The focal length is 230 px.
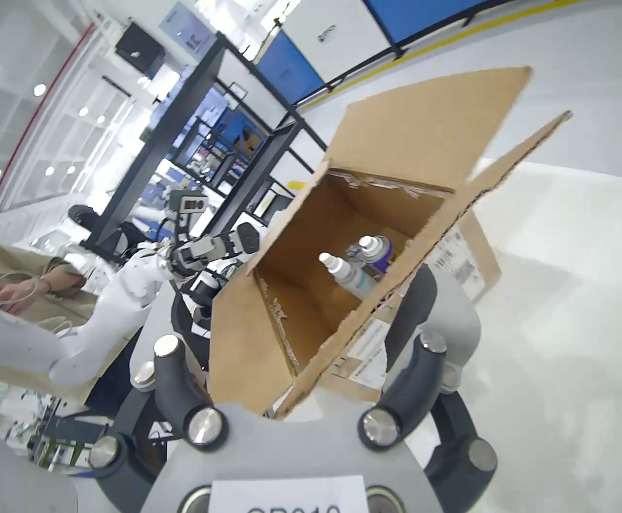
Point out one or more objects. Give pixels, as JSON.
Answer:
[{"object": "blue-bodied can", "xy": [376, 249]}, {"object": "white-capped spray bottle", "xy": [343, 272]}]

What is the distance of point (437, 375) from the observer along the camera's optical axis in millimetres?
72

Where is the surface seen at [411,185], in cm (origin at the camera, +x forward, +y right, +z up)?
(25.9, 11.9, 8.1)

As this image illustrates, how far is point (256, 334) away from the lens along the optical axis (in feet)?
1.055

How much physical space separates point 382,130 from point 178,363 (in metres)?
0.361

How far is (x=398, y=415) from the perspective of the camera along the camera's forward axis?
0.065 metres

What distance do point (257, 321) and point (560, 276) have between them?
365 mm

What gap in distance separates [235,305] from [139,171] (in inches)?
24.91

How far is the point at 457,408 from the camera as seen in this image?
0.078 meters

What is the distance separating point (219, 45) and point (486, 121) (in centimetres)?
81.0

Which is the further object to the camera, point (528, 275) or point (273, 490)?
point (528, 275)

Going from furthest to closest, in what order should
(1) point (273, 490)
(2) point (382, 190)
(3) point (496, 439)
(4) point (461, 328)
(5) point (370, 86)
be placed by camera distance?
1. (5) point (370, 86)
2. (2) point (382, 190)
3. (3) point (496, 439)
4. (4) point (461, 328)
5. (1) point (273, 490)

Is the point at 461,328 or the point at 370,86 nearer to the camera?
the point at 461,328

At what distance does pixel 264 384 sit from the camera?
26.0cm

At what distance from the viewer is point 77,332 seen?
509 millimetres

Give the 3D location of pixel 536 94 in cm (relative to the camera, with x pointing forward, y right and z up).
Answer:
(102.4, 113.0, 80.5)

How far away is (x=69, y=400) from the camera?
622mm

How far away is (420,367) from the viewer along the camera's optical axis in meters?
0.073
